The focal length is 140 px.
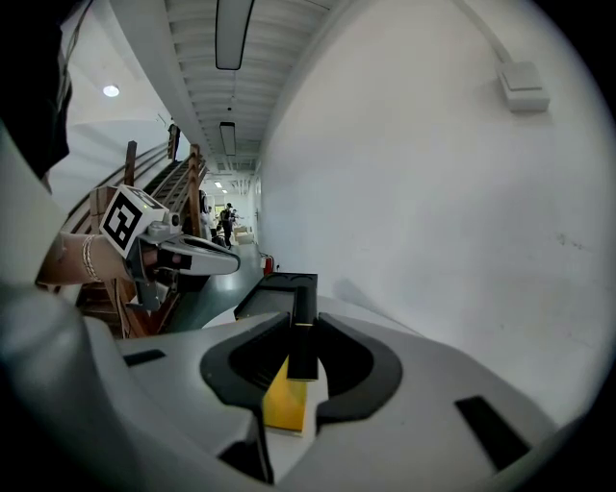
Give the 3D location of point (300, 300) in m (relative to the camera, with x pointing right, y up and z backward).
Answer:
(-0.005, -0.052, -0.123)

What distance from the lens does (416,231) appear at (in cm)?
32.5

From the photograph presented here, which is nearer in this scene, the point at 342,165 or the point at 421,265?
the point at 421,265

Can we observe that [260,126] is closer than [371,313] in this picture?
No

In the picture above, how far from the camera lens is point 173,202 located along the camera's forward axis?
142.6 centimetres

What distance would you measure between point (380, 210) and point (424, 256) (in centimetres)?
19.1

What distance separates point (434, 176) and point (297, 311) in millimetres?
403

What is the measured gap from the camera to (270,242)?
2079 millimetres

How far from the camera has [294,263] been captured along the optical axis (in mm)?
1229

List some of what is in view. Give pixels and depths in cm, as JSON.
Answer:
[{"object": "slim black tube", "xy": [303, 317], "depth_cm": 11.1}]

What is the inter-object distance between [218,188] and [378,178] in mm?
5434

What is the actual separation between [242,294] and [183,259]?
6.278 feet

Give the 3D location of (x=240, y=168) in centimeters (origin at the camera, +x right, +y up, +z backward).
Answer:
(-186.8, 209.1, -366.7)

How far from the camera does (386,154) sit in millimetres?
369

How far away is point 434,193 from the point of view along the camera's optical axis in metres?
0.267

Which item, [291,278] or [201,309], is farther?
[201,309]

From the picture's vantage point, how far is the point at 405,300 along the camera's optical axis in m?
0.357

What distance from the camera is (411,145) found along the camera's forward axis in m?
0.292
